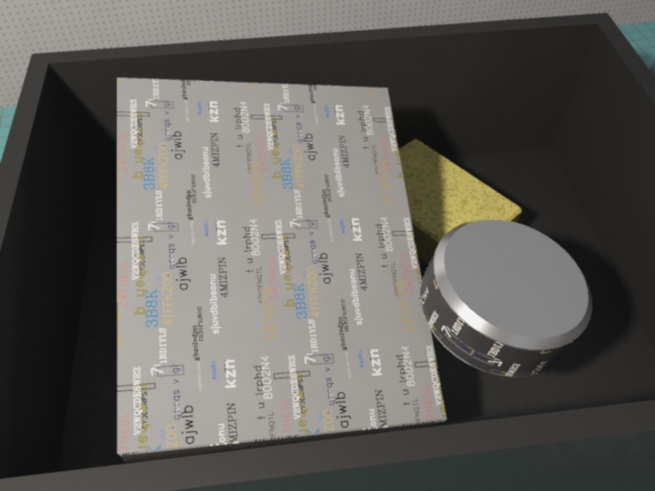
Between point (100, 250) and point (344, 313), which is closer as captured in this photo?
point (344, 313)

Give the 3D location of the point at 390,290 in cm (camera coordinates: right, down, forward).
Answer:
(3.4, 2.5, 34.8)

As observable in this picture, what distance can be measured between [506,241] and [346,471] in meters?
0.157

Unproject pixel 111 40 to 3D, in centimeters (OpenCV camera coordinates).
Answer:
(-27.4, -26.0, 80.4)

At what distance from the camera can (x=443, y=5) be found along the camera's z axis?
87.0 centimetres

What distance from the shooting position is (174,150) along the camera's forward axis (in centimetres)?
35.0

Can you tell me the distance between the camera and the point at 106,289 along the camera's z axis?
444 mm

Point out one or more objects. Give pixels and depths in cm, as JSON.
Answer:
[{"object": "box", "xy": [264, 269], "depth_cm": 33.6}]

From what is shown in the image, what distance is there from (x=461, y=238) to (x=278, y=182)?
0.346 feet

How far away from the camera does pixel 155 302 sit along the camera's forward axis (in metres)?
0.316

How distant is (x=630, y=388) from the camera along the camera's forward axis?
396 millimetres

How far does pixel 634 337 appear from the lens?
0.419 meters

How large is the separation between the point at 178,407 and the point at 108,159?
25.2cm

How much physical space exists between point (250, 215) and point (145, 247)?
5.8 centimetres

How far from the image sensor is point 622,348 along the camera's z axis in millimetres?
414

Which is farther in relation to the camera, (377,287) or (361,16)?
(361,16)

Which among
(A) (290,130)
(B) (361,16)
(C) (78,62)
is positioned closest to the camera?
(A) (290,130)

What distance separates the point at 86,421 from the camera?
383 mm
